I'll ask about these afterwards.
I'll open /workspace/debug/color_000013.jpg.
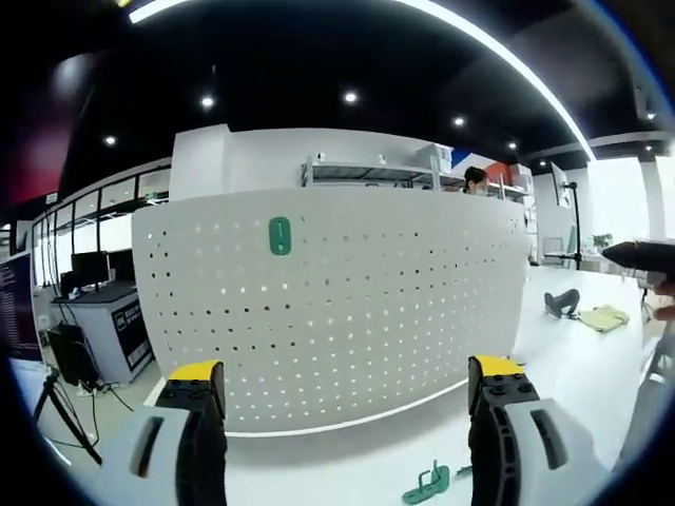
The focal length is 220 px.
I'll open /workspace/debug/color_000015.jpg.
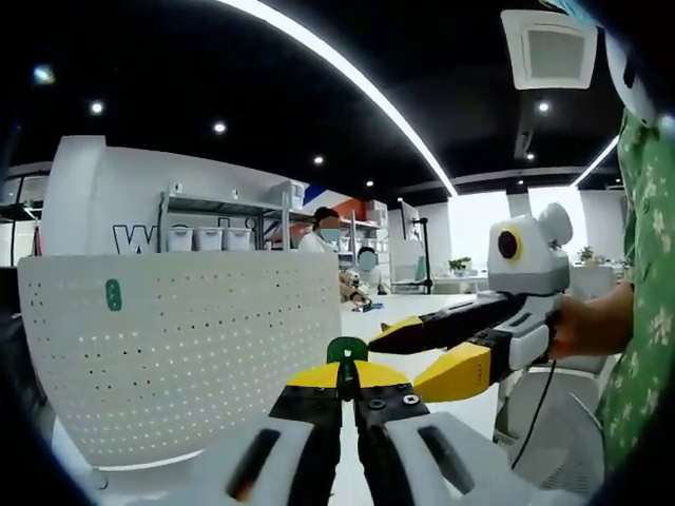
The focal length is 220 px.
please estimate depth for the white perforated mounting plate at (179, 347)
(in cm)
25.6 cm
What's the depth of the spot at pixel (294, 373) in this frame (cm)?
43.7 cm
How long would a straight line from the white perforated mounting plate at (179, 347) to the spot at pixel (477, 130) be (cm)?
405.1 cm
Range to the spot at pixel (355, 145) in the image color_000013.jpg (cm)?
280.1 cm
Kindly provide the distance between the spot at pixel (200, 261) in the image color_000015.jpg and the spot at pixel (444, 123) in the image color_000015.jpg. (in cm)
354.5 cm
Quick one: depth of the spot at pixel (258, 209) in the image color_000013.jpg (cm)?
24.3 cm
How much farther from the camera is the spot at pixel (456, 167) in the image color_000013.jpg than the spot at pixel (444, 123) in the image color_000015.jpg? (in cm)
63.6 cm
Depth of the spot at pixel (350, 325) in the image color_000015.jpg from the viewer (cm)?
117.1 cm
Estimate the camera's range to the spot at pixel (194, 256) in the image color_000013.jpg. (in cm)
22.7 cm
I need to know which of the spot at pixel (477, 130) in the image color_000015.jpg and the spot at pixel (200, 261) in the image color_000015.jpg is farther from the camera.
the spot at pixel (477, 130) in the image color_000015.jpg
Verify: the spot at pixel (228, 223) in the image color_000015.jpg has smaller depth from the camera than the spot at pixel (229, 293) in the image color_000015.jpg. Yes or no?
no
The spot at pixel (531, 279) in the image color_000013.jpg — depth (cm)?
105.1 cm
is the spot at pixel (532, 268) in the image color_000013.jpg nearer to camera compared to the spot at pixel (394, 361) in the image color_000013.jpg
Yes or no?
no
